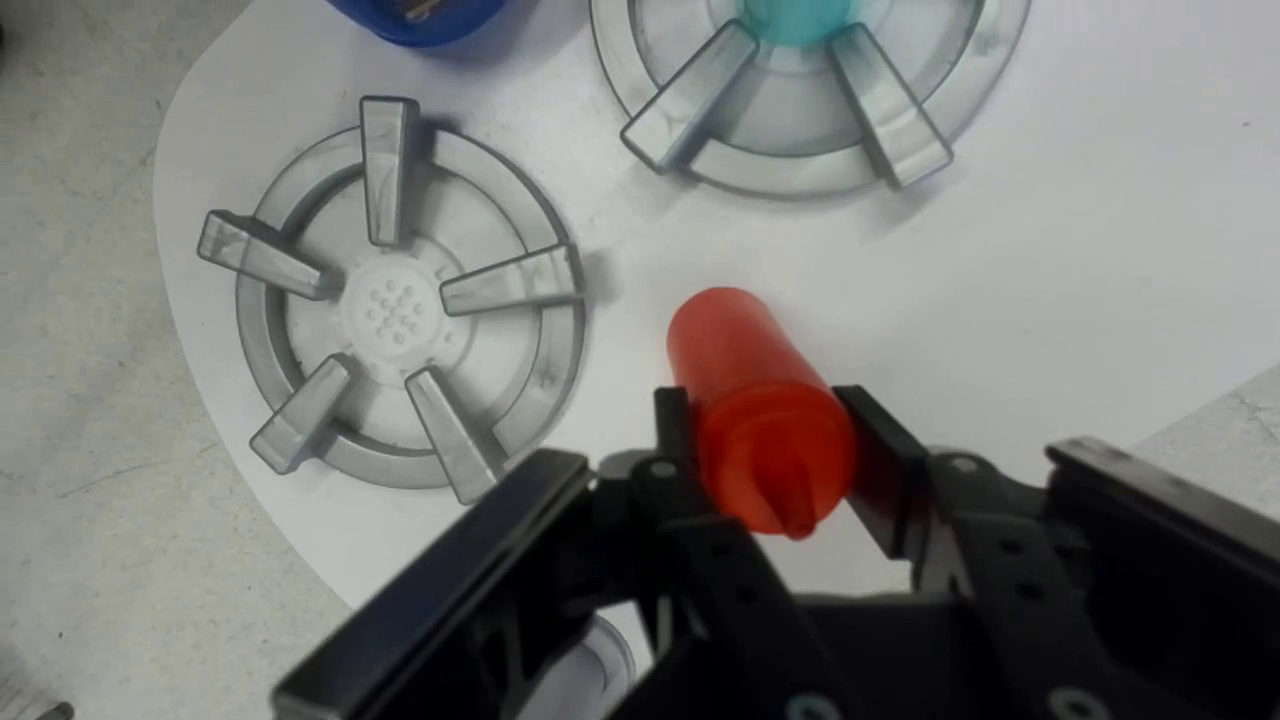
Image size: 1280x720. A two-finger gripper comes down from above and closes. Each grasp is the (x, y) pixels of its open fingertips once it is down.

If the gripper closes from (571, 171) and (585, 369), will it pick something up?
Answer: Yes

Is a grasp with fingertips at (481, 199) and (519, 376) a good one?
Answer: Yes

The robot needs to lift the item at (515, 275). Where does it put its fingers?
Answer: [[509, 223], [527, 340]]

